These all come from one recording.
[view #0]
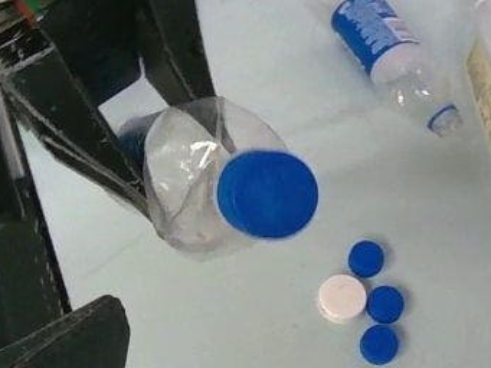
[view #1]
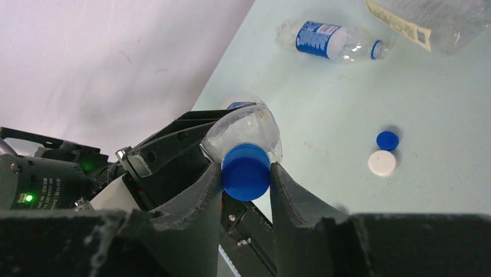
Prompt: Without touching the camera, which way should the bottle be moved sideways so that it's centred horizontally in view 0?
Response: left

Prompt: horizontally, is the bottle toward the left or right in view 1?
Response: right

